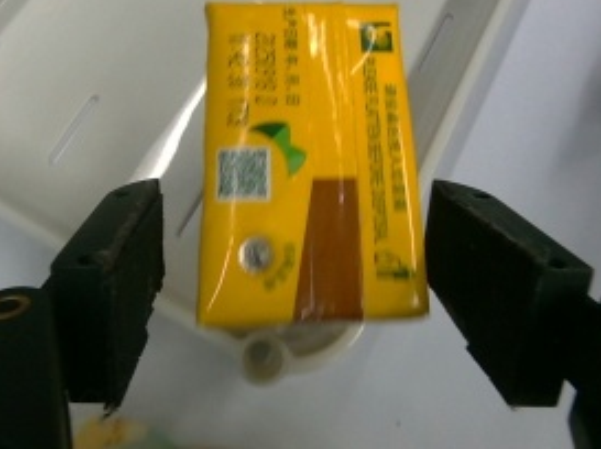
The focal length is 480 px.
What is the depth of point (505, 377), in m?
0.074
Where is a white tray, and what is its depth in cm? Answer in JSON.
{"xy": [25, 69], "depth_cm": 21.3}
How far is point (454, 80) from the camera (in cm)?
18.2
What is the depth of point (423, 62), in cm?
21.4
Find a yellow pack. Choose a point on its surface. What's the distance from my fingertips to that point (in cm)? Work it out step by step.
Where the fingertips would meet: pixel (294, 216), depth ~ 11.4 cm
Yellow pack: pixel (313, 247), depth ~ 9.4 cm
Forward = object depth - fingertip depth = 9.4 - 11.4 = -2.0 cm
Right of the fingertips ~ 0.2 cm
Down from the fingertips ~ 0.5 cm
Distance = sqrt(forward**2 + right**2 + down**2) = sqrt((-2.0)**2 + 0.2**2 + 0.5**2) = 2.1 cm
